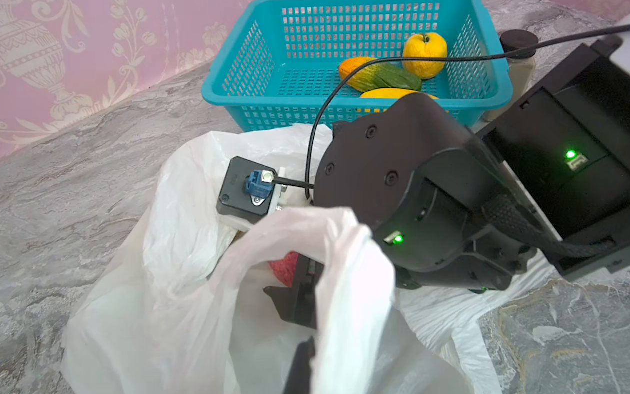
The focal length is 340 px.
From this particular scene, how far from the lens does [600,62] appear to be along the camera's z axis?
0.488 feet

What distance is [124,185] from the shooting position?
46.6 centimetres

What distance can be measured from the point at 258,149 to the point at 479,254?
17.8cm

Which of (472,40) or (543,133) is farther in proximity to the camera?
(472,40)

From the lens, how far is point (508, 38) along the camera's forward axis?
392 millimetres

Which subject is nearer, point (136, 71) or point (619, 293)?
point (619, 293)

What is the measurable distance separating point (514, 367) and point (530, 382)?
13mm

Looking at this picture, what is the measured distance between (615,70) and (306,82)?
0.46 m

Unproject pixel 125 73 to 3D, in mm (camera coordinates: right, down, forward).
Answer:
(-341, -209, 590)

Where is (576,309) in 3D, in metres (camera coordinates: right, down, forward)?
(0.242, 0.095, 0.319)

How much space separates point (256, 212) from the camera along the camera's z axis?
211mm

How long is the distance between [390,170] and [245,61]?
16.18 inches

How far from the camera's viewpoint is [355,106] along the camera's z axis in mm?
355

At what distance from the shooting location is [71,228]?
0.43 m

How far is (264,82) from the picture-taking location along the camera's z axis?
536 mm

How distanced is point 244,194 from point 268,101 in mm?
189

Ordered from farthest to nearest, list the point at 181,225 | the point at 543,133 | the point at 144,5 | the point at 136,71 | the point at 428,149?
the point at 136,71, the point at 144,5, the point at 181,225, the point at 543,133, the point at 428,149

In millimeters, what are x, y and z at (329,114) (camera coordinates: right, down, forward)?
(16, -91, 385)

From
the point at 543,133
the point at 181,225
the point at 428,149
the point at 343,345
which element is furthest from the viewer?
the point at 181,225

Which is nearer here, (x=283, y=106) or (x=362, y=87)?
(x=283, y=106)

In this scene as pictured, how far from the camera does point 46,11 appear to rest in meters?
0.47

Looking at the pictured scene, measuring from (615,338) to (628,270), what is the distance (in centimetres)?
7.1

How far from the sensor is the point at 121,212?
0.44 m
